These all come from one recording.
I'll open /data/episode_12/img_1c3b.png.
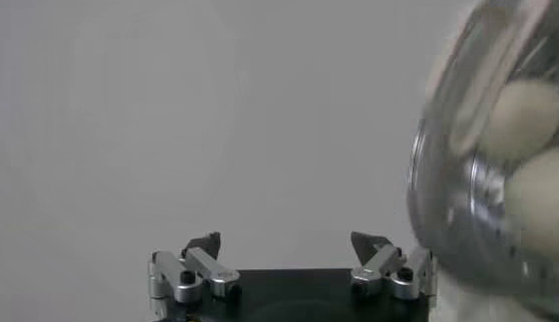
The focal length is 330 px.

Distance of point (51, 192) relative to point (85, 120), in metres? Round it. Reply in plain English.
As the crow flies, point (85, 120) to point (51, 192) is 0.15 metres.
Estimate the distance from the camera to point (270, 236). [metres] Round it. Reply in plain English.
Measured from the camera, point (270, 236) is 0.60 metres away.
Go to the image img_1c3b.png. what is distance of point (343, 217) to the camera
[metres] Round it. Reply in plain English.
The image puts point (343, 217) at a depth of 0.59 metres.
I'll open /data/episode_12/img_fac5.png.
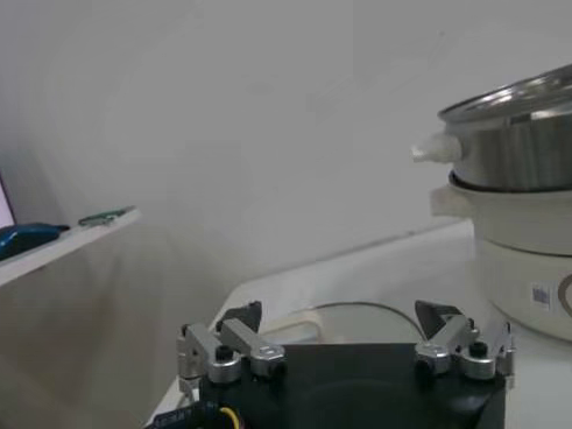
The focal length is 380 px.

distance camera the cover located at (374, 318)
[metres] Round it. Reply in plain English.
The estimated depth of the cover located at (374, 318) from the camera is 0.48 metres.
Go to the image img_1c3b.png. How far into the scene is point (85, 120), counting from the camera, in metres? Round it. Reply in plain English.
Relative to the camera, point (85, 120) sits at a depth of 0.56 metres.
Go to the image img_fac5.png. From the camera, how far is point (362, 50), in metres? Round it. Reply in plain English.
Along the camera's viewing axis, point (362, 50) is 0.64 metres out.
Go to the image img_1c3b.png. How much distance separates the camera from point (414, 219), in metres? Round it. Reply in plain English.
By my estimate, point (414, 219) is 0.35 metres from the camera.
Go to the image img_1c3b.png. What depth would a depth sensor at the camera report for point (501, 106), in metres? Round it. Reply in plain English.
In camera coordinates, point (501, 106) has a depth of 0.31 metres.
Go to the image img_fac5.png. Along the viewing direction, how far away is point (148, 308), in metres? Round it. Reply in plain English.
Point (148, 308) has a depth from the camera of 0.86 metres.
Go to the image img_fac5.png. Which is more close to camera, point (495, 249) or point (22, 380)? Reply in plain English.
Of point (495, 249) and point (22, 380), the one in front from the camera's view is point (495, 249).
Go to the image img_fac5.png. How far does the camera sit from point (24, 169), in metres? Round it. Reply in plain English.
The distance between the camera and point (24, 169) comes out to 0.82 metres.
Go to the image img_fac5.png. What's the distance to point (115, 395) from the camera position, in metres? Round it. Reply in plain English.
From where the picture was taken, point (115, 395) is about 0.94 metres away.
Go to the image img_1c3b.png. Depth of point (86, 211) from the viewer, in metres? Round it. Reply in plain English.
Seen from the camera, point (86, 211) lies at a depth of 0.59 metres.
